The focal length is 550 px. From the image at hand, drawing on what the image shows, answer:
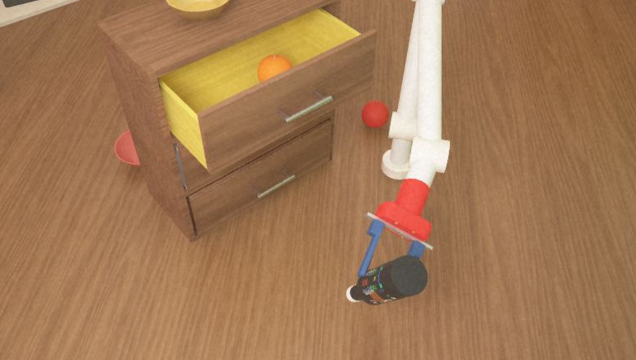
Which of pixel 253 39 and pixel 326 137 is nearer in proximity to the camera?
pixel 253 39

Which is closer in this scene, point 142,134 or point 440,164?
point 440,164

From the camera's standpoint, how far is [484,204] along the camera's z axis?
4.285 feet

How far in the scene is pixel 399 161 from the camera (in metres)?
1.33

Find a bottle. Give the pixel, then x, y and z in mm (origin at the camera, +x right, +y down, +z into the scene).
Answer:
(390, 282), at (107, 150, 815)

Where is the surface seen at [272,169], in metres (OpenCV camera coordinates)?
(-0.101, -0.024, 1.229)

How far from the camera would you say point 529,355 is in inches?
41.55

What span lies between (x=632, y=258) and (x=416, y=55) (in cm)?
64.5

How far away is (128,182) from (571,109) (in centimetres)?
119.2

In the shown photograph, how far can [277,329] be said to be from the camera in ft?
3.54

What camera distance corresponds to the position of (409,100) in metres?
1.23

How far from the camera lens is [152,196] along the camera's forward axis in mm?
1297

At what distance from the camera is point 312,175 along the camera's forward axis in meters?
1.36

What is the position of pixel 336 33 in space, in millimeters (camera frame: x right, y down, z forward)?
(36, -285, 1082)

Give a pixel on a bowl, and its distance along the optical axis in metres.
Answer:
(198,2), 1.019 metres

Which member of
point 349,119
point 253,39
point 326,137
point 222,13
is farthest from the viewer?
point 349,119

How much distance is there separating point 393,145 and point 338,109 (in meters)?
0.28

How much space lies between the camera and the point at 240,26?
3.197 ft

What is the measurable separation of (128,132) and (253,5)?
55.5cm
